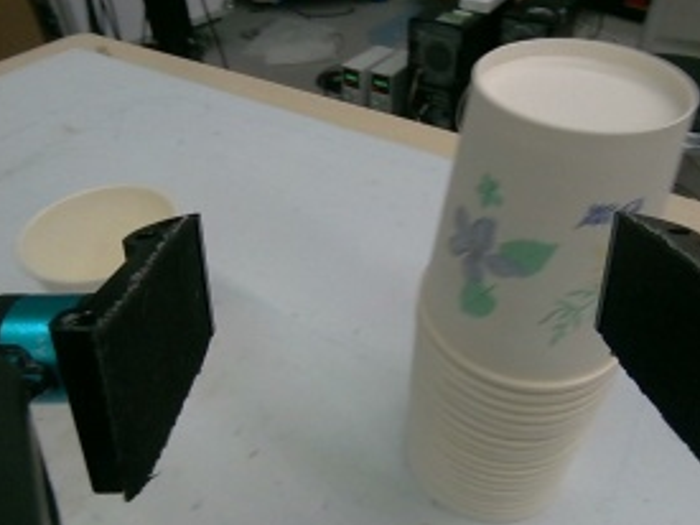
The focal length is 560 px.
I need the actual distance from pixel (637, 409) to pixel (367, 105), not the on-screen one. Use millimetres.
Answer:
about 1703mm
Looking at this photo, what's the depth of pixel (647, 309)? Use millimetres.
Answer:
about 92mm
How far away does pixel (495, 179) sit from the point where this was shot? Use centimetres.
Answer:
about 13.6cm
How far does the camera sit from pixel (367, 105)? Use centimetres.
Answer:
about 186.1cm
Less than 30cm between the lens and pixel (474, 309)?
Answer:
yes
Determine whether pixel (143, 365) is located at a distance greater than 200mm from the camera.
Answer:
no
